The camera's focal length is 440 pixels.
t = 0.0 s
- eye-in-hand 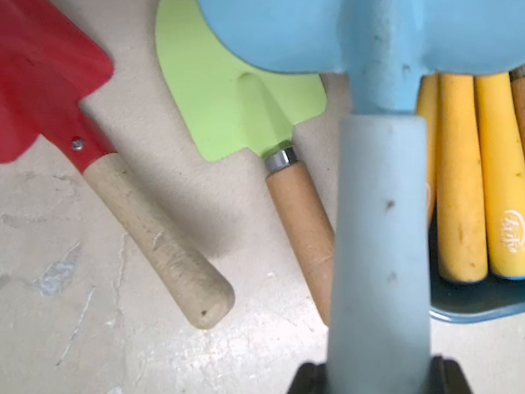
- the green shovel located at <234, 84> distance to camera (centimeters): 23.5
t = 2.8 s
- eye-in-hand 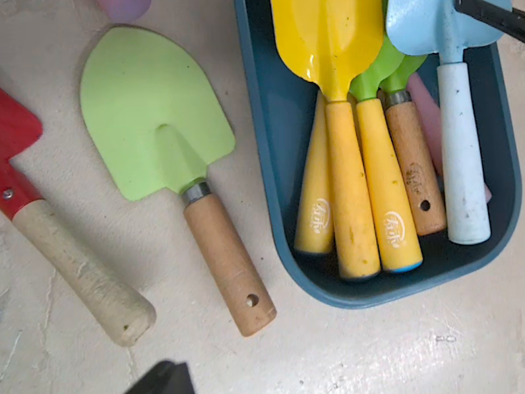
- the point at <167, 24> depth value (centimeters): 29.6
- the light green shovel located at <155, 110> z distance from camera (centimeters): 29.4
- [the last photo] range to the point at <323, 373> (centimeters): 31.2
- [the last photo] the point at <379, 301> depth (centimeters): 24.6
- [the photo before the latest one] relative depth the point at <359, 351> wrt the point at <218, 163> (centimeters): -17.2
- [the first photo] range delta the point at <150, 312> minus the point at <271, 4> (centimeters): 18.1
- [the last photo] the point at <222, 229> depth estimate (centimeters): 27.9
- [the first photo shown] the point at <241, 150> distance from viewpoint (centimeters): 24.6
